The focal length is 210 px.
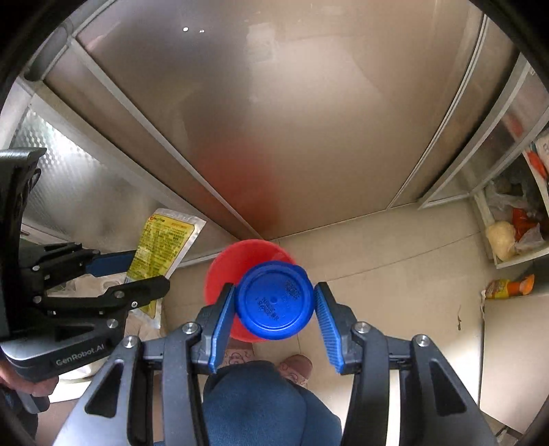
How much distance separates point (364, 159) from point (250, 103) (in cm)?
20.2

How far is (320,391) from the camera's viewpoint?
0.482m

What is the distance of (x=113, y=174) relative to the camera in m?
0.179

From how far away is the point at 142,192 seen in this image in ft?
0.753

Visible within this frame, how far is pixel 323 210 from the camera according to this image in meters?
0.457

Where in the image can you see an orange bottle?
(508, 285)

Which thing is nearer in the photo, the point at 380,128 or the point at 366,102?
the point at 366,102

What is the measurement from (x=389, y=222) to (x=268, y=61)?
1.900ft

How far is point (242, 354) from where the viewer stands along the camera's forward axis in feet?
1.759

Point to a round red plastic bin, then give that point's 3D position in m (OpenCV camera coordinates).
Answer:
(240,261), at (-0.081, 0.064, 0.465)

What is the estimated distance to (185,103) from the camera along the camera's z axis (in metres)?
0.142

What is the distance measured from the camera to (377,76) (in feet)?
0.458

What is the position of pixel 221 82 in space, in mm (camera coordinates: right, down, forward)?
(-44, -122, 132)

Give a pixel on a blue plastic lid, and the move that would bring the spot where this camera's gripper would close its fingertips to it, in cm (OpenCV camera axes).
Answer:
[275, 298], offset (-0.2, -0.4, -3.0)

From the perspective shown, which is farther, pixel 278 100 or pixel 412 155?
pixel 412 155

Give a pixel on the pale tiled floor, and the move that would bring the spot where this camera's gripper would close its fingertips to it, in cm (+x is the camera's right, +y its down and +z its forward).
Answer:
[377,247], offset (29.5, 0.6, 42.9)

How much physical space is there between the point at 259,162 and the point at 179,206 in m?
0.135

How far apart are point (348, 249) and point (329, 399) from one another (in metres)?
0.471

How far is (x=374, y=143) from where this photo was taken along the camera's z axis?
0.249 metres

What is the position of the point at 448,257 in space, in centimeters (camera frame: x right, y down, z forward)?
(55.7, 7.9, 50.0)

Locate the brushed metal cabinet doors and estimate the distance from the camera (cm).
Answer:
(275, 120), 18.9 cm

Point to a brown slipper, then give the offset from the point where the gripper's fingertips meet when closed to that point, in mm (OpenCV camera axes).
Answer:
[295, 365], offset (52, 333, 365)

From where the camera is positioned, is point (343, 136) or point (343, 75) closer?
point (343, 75)
